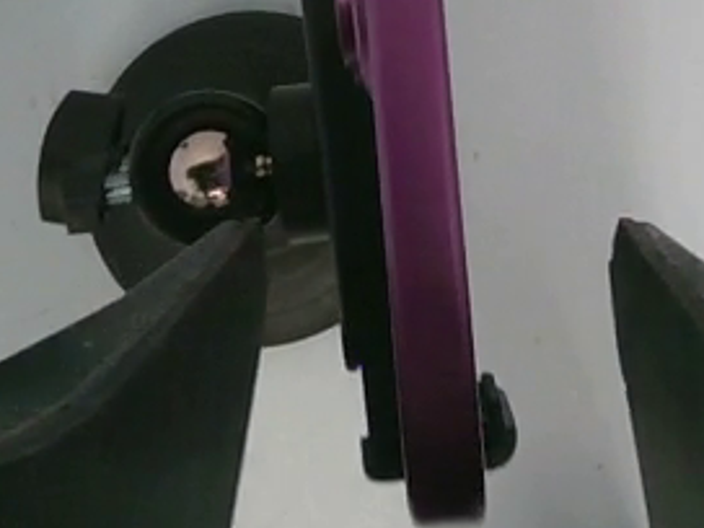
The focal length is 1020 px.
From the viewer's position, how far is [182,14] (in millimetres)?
346

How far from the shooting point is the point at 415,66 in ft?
0.326

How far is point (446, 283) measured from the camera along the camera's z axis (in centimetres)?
10.9

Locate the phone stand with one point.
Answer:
(122, 179)

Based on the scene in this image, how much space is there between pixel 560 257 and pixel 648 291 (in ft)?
0.777

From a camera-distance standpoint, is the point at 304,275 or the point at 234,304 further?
the point at 304,275

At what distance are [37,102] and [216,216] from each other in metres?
0.199

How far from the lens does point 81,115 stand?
205 mm

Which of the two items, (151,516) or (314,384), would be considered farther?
(314,384)

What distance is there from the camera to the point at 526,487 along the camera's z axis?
36.1cm

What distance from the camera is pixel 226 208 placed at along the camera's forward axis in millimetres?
173

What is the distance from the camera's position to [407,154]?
0.332 ft

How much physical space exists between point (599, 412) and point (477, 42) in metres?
0.137

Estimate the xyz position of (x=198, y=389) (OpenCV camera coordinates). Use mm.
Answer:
(-17, 13, 116)

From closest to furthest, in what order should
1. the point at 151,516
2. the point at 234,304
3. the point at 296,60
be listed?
1. the point at 151,516
2. the point at 234,304
3. the point at 296,60

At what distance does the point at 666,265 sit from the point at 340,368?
9.56 inches

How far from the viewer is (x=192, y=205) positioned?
0.173m

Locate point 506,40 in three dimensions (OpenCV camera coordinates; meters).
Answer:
(0.054, -0.079, 0.349)
